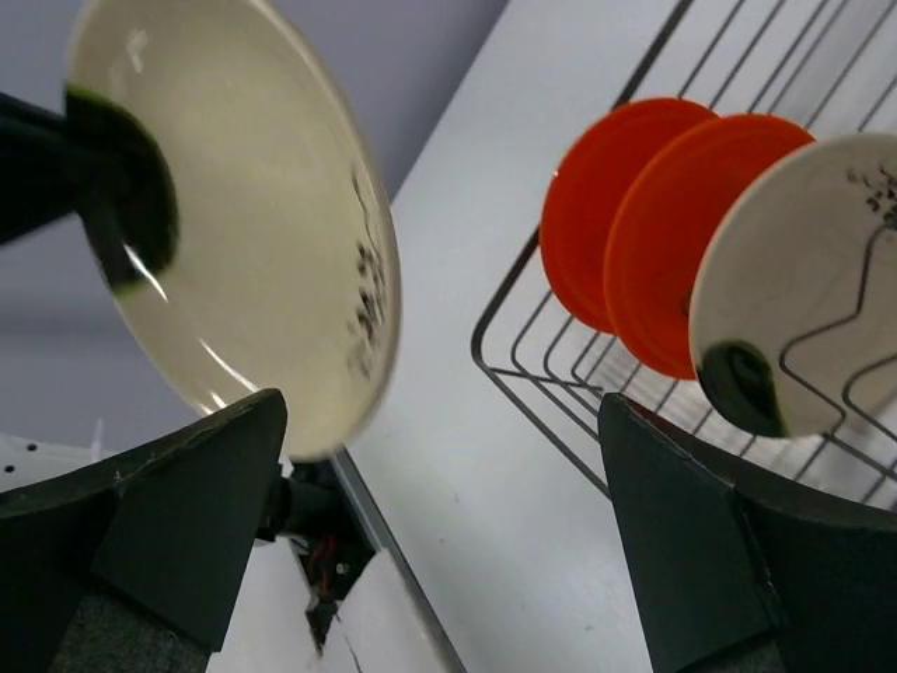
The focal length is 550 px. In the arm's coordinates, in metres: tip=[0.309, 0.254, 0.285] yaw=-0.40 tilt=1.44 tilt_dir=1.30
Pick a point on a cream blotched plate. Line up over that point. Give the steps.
Cream blotched plate: at (792, 316)
Going straight down, the gripper lands at: (777, 530)
Offset right in the image ≈ 0.057 m
Offset up in the image ≈ 0.077 m
Image right, in the arm's axes = (cos(yaw), sin(yaw)) = (cos(-0.40), sin(-0.40)) = (0.921, -0.389)
Image up, in the arm's axes = (-sin(yaw), cos(yaw)) = (0.389, 0.921)
Move = offset right × image right + offset up × image up = 0.057 × (0.921, -0.389) + 0.077 × (0.389, 0.921) = (0.082, 0.049) m
New position = tip + move = (0.309, 0.254) + (0.082, 0.049) = (0.391, 0.303) m
Length of the move = √(0.082² + 0.049²) = 0.096 m
Lined up before the move (within 0.02 m)? 0.096 ≥ 0.02, so no
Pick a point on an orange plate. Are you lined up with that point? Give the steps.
Orange plate: at (670, 211)
Going straight down, the gripper lands at: (777, 530)
Offset right in the image ≈ 0.026 m, ignoring height (the point only appears left of the landing spot because of the viewpoint)
Offset up in the image ≈ 0.142 m
Image right, in the arm's axes = (cos(yaw), sin(yaw)) = (cos(-0.40), sin(-0.40)) = (0.921, -0.389)
Image up, in the arm's axes = (-sin(yaw), cos(yaw)) = (0.389, 0.921)
Move = offset right × image right + offset up × image up = 0.026 × (0.921, -0.389) + 0.142 × (0.389, 0.921) = (0.079, 0.121) m
New position = tip + move = (0.309, 0.254) + (0.079, 0.121) = (0.388, 0.375) m
Length of the move = √(0.079² + 0.121²) = 0.145 m
Lined up (within 0.02 m)? 0.145 ≥ 0.02, so no
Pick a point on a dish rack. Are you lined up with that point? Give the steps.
Dish rack: at (815, 63)
Going straight down, the gripper lands at: (777, 530)
Offset right in the image ≈ 0.109 m
Offset up in the image ≈ 0.300 m
Image right, in the arm's axes = (cos(yaw), sin(yaw)) = (cos(-0.40), sin(-0.40)) = (0.921, -0.389)
Image up, in the arm's axes = (-sin(yaw), cos(yaw)) = (0.389, 0.921)
Move = offset right × image right + offset up × image up = 0.109 × (0.921, -0.389) + 0.300 × (0.389, 0.921) = (0.217, 0.234) m
New position = tip + move = (0.309, 0.254) + (0.217, 0.234) = (0.526, 0.488) m
Length of the move = √(0.217² + 0.234²) = 0.319 m
Lined up (within 0.02 m)? 0.319 ≥ 0.02, so no
